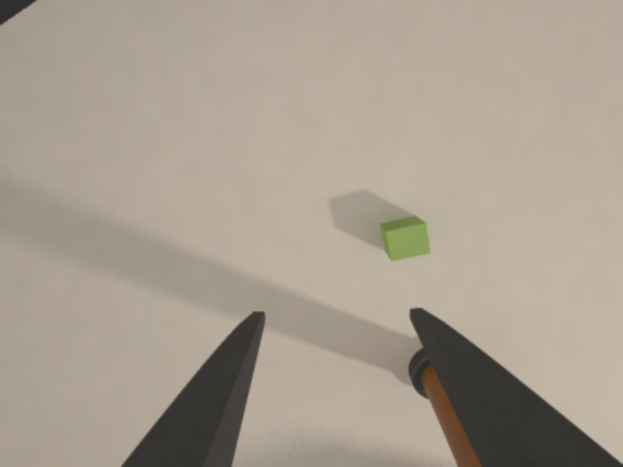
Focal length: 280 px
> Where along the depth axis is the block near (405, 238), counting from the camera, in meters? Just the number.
0.325
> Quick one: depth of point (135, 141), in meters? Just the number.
0.343
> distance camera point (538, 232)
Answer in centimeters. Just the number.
35.5
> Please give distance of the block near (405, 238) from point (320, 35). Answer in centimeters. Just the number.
24.6
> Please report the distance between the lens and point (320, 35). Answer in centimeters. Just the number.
30.4
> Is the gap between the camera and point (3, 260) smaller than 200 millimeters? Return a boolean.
False
